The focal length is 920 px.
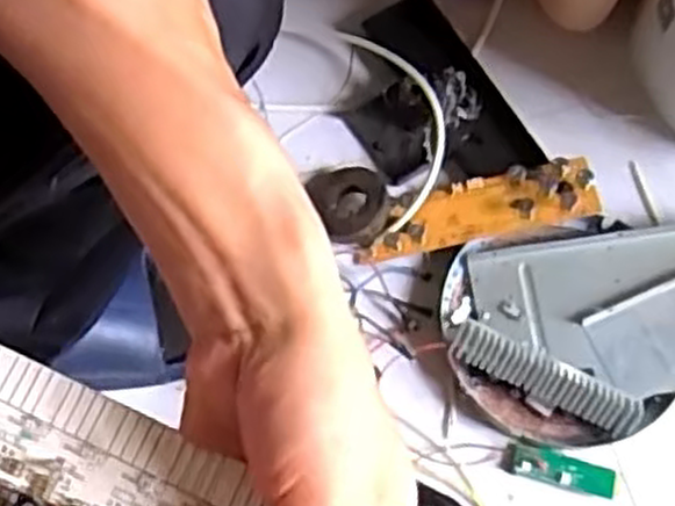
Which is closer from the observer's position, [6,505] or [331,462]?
[331,462]

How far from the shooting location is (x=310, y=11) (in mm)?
871

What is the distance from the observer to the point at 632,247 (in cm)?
78.4

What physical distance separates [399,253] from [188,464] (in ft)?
1.559

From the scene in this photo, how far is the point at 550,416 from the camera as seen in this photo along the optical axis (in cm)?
76.3

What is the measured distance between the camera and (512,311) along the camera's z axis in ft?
2.581

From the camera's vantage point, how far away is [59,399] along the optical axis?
34.6 centimetres

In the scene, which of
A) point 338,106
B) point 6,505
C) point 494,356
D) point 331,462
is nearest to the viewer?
point 331,462

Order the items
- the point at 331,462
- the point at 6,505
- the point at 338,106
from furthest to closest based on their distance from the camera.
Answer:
the point at 338,106 > the point at 6,505 > the point at 331,462

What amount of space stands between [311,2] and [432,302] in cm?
31.3

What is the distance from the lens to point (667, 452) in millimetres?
752

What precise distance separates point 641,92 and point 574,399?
294mm

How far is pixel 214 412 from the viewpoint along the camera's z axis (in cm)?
32.6

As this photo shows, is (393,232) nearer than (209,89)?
No

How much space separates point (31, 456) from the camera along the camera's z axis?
0.339m

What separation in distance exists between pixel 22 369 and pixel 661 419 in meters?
0.559

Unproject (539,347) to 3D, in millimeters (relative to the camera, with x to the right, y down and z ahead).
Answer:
(166, 78, 775)

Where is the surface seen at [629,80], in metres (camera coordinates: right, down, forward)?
(0.264, -0.157, 0.846)

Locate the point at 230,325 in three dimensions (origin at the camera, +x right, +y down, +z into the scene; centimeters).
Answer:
(-3.7, 2.5, 31.6)

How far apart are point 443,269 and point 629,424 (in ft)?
0.624

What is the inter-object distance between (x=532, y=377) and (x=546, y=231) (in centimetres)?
12.6

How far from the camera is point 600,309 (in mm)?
773

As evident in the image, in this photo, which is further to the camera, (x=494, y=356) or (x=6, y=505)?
(x=494, y=356)
